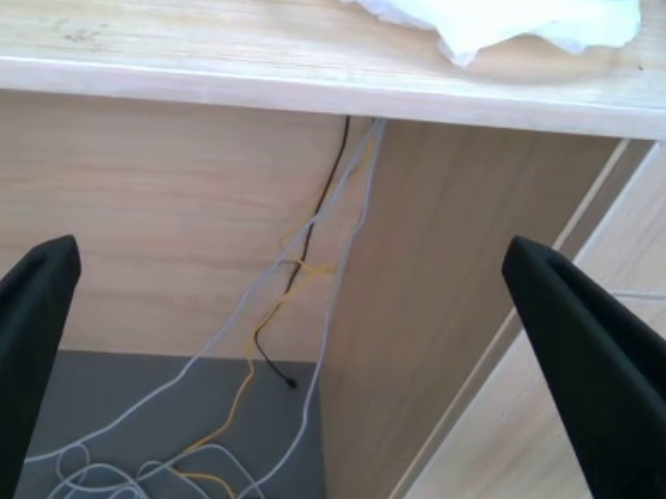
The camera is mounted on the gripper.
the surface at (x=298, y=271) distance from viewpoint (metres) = 1.072
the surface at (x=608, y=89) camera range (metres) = 0.348
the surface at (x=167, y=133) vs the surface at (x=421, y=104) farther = surface at (x=167, y=133)
